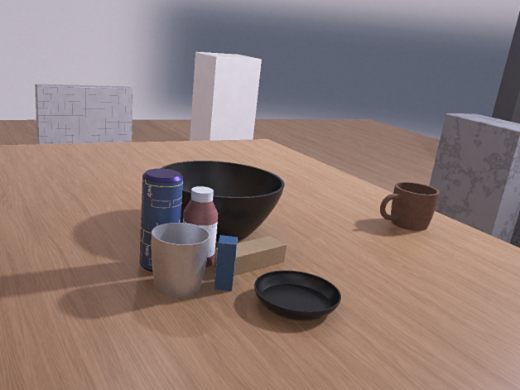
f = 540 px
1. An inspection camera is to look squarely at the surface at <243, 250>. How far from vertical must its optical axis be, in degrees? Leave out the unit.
1
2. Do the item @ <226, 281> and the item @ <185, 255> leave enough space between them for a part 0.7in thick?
No
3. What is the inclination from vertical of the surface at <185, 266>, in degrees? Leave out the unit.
4
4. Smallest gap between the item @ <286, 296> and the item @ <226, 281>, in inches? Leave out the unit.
1.1
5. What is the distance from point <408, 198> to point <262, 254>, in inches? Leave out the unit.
13.8
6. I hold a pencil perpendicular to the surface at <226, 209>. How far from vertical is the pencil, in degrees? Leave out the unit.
71
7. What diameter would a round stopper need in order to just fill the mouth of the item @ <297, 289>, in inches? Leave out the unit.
4.1
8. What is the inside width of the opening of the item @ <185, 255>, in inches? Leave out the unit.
2.8
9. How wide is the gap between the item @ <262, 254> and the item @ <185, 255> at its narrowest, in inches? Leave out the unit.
1.8
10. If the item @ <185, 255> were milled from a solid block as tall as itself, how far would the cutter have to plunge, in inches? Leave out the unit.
2.9
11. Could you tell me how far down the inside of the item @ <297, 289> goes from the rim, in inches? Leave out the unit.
0.6
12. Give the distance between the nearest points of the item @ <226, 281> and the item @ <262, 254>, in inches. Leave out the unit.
0.6
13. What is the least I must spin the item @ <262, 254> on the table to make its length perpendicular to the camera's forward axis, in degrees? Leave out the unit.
42
